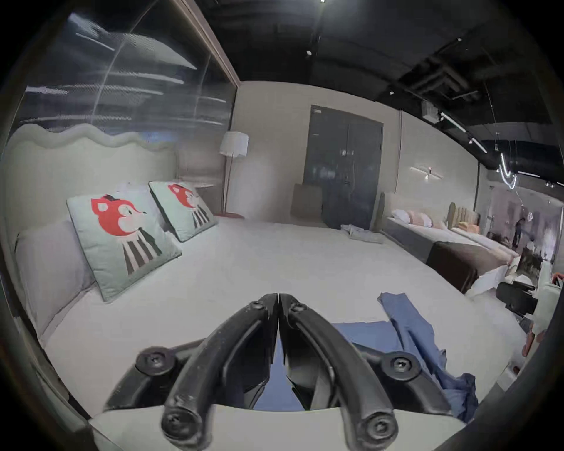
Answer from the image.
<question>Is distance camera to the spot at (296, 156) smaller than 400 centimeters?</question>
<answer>Yes</answer>
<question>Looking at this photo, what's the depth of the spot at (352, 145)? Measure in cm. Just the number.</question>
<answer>262.1</answer>
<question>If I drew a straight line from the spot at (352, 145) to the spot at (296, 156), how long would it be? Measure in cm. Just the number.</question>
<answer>105.8</answer>
